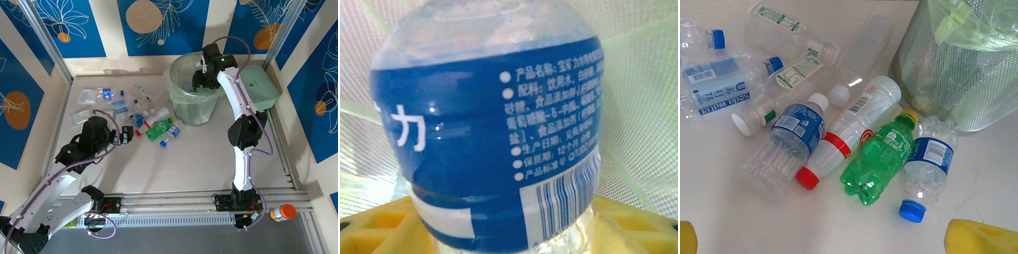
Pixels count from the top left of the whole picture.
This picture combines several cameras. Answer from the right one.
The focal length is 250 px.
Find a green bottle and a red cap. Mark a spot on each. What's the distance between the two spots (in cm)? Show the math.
Green bottle: at (879, 157), depth ≈ 32.1 cm
Red cap: at (807, 178), depth ≈ 32.0 cm
Difference in the image plane ≈ 9.6 cm
Depth difference = 32.1 - 32.0 = 0.1 cm
Straight-line distance = √(difference in the image plane² + depth difference²) = √(9.6² + 0.1²) = 9.6 cm
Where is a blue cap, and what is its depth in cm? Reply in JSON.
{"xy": [912, 211], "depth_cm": 31.6}
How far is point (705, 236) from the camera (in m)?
0.294
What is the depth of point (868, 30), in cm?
45.0
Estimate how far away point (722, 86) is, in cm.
33.7
